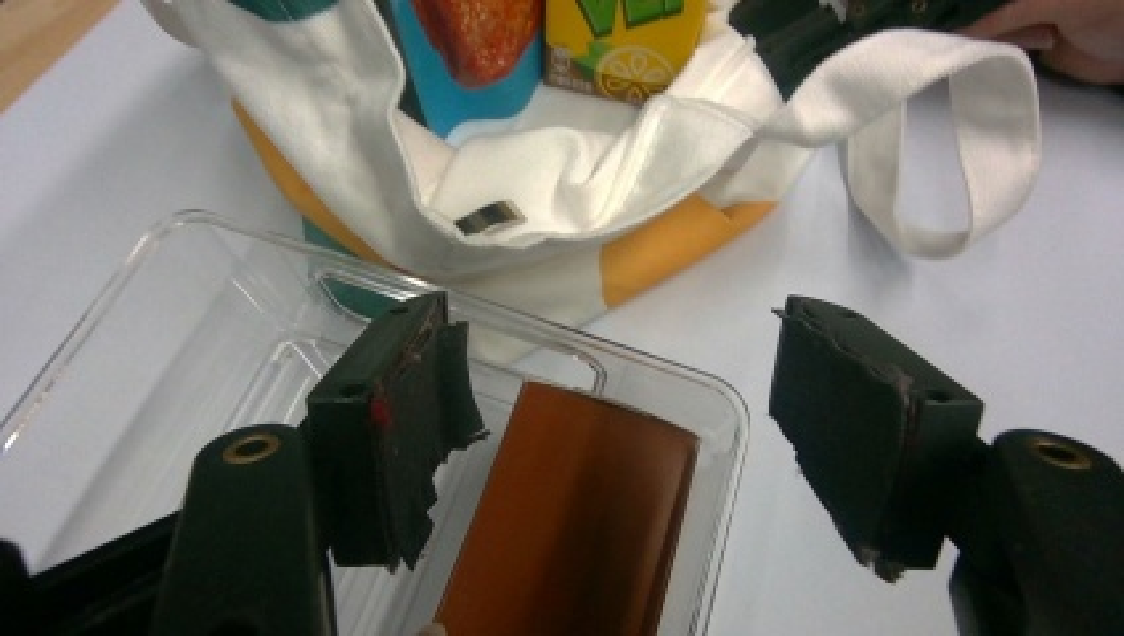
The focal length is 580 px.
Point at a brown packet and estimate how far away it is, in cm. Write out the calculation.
Location: (571, 518)
Endpoints: (480, 503), (668, 561)
Apparent size = sqrt((668 - 480)^2 + (561 - 503)^2) = 197 px
Real size ≈ 4.6 cm
Depth = focal length * real size / apparent size = 580 * 4.6 / 197 = 13.5 cm
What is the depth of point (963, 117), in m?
0.196
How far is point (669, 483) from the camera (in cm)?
14.1
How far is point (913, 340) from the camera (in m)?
0.228
